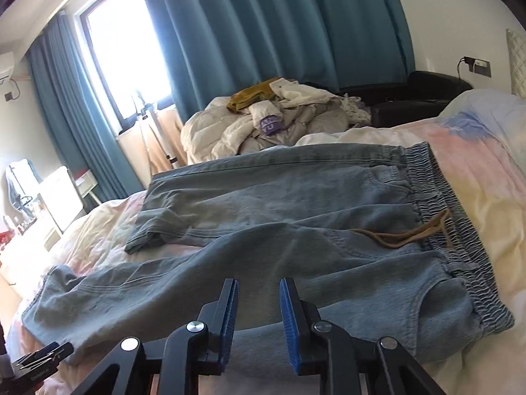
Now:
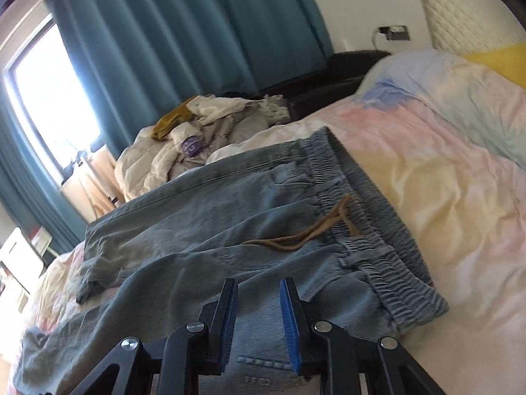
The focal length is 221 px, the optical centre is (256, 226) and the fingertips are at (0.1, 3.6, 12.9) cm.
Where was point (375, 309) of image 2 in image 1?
[470, 312]
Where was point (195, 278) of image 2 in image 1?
[306, 253]
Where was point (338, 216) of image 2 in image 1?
[436, 226]
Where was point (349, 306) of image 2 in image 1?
[452, 305]
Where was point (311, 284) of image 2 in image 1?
[425, 280]
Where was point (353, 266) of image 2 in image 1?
[452, 273]
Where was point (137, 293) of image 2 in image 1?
[232, 255]
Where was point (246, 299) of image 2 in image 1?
[358, 284]
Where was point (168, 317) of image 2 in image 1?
[267, 287]
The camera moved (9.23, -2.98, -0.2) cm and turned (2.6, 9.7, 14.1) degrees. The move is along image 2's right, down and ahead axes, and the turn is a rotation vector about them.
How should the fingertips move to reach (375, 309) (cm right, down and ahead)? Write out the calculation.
Same point in image 1: (470, 312)
Lens distortion: too large to triangulate
Estimated depth: about 15.1 cm
Right of the camera: about 9.6 cm
Down from the camera: about 6.7 cm
Offset = (right, down, depth) - fingertips = (9.6, 6.7, 15.1) - (0.1, 3.6, 12.9) = (9.5, 3.1, 2.2) cm
Would closing now pinch that exact spot? no
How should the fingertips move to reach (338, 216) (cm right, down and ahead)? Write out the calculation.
Same point in image 1: (436, 226)
Lens distortion: too large to triangulate
Estimated depth: about 26.3 cm
Right of the camera: about 10.1 cm
Down from the camera: about -1.3 cm
Offset = (right, down, depth) - fingertips = (10.1, -1.3, 26.3) - (0.1, 3.6, 12.9) = (10.0, -4.9, 13.4) cm
Would closing now pinch that exact spot? no
